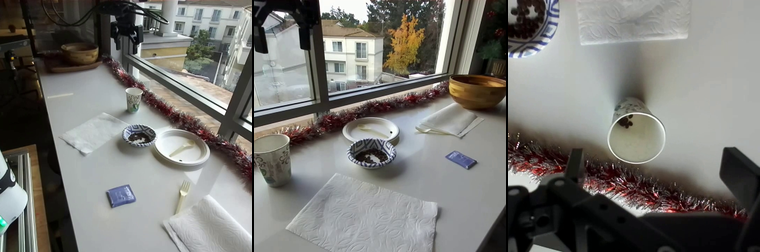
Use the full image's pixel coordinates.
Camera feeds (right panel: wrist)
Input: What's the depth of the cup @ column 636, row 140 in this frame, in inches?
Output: It's 19.0 in away.
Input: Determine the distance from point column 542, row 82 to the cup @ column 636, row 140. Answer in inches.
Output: roughly 8.0 in
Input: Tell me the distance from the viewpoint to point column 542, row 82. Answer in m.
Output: About 0.454 m.
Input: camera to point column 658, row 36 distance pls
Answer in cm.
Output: 44.1 cm from the camera.
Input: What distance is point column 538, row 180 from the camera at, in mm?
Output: I'd estimate 504 mm.
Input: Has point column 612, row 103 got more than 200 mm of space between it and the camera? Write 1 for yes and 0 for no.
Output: 1
